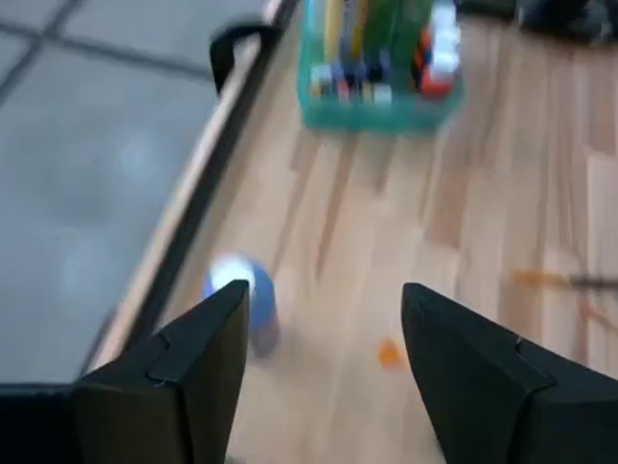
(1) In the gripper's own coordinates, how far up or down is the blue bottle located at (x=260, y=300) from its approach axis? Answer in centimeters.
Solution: down 8.0
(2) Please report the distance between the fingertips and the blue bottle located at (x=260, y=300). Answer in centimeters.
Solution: 17.2
